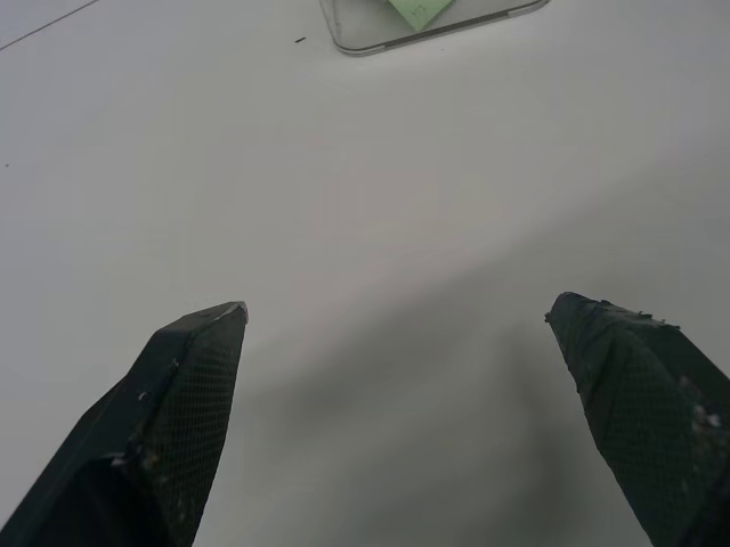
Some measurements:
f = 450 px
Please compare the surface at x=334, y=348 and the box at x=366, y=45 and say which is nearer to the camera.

the surface at x=334, y=348

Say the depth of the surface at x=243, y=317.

10.0cm

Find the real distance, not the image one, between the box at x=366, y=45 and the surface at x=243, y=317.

13.8cm

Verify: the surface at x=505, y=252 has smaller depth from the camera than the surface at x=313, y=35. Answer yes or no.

yes

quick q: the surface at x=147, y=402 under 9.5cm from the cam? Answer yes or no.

yes

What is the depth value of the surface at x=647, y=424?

6.9cm

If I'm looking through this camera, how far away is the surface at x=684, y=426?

6.1cm

